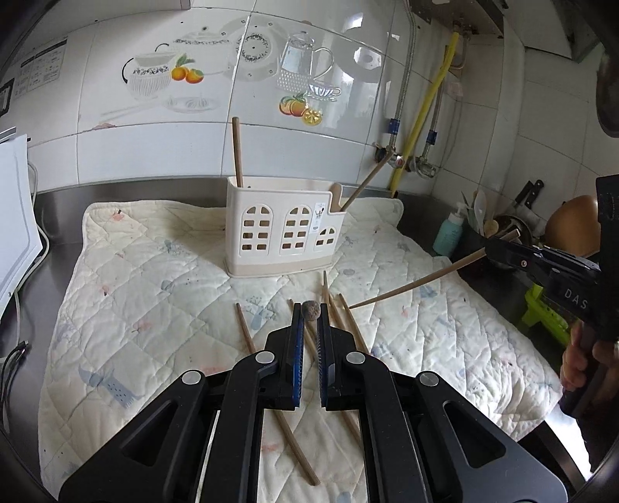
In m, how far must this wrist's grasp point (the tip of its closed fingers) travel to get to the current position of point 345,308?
0.221

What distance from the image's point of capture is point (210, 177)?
0.418 meters

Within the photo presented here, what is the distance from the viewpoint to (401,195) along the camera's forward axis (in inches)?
25.29

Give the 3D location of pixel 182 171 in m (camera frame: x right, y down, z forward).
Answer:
(-0.255, -0.156, 0.402)

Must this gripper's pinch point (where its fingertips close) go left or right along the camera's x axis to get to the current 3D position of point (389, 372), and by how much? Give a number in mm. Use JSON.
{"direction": "right", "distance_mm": 26}

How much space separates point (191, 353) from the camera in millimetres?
220

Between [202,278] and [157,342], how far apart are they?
133mm

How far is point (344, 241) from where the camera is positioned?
0.546 meters

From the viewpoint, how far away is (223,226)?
0.454m

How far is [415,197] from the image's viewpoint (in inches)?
26.32

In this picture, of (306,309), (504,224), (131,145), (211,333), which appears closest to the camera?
(306,309)

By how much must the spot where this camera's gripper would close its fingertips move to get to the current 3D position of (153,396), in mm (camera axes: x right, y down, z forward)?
(-154, 107, 29)

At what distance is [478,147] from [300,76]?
544 mm

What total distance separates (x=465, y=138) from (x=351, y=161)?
1.321ft

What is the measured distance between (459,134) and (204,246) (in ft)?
2.554

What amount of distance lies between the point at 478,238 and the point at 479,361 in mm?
359

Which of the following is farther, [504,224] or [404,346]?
[504,224]

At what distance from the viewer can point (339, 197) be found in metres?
0.416

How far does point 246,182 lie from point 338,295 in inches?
8.82

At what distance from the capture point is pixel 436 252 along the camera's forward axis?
620mm

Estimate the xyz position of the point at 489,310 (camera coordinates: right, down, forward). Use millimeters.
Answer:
(377, 128, 391)

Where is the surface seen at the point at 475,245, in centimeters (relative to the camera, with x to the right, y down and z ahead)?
(43.1, -1.3, 52.2)

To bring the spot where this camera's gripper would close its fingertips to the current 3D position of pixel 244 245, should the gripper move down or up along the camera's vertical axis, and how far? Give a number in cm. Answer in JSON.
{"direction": "up", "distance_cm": 4.1}

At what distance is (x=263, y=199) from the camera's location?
1.009ft

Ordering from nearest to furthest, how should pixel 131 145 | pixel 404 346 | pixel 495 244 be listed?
pixel 495 244
pixel 404 346
pixel 131 145

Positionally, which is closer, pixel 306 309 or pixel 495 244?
pixel 306 309

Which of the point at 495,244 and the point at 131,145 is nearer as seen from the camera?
the point at 495,244
